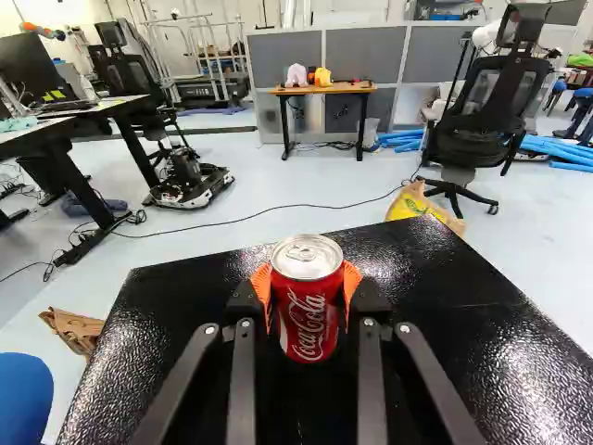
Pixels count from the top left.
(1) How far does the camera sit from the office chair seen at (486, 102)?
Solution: 1.21 m
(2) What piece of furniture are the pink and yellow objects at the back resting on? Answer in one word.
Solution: Table
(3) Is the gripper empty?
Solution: No, it isn't
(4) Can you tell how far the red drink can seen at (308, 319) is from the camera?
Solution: 0.16 m
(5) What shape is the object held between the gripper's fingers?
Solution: A cylinder
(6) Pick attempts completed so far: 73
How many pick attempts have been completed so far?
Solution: So far, 73 pick attempts have been completed.
